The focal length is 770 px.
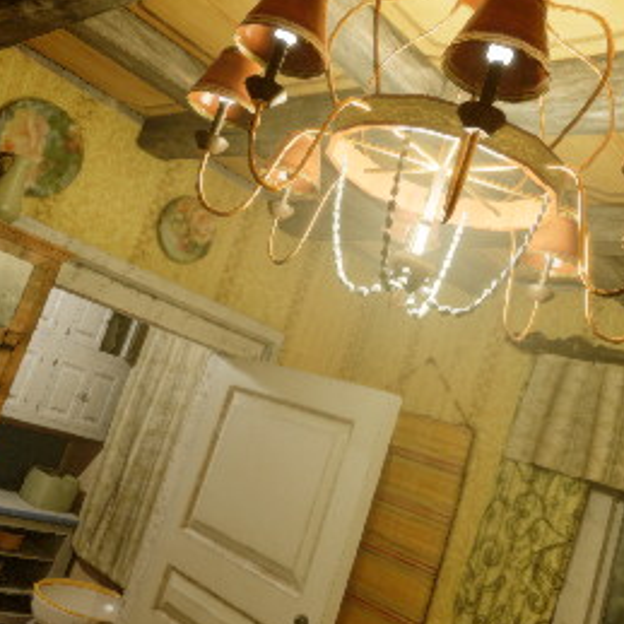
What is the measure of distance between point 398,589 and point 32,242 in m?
2.31

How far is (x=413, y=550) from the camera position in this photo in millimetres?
3700

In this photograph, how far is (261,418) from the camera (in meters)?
3.48

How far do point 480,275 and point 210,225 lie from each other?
134 centimetres

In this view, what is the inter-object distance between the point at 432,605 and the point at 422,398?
38.6 inches

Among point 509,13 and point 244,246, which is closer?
point 509,13

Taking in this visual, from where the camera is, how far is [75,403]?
5.58 m

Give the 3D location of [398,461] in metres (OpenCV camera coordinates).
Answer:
(0.44, 0.74, 3.93)

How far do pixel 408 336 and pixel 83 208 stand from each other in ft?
6.13

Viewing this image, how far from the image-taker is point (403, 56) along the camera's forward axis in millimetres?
2006

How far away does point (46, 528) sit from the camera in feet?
17.7

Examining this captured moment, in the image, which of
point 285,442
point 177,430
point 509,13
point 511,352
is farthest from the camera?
point 177,430

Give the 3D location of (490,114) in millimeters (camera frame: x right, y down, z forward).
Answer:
(241, -269, 1025)

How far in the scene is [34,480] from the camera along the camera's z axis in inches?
221

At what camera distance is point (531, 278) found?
375 centimetres

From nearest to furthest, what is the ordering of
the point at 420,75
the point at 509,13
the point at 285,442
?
the point at 509,13, the point at 420,75, the point at 285,442

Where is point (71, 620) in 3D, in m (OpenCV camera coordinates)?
(-1.32, 1.68, 4.37)

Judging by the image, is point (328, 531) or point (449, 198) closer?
point (449, 198)

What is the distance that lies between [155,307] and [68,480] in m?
2.69

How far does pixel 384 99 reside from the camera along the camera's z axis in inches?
53.3

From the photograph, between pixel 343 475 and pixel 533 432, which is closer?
pixel 343 475

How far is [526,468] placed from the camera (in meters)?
3.34

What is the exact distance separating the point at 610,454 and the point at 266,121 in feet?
6.09
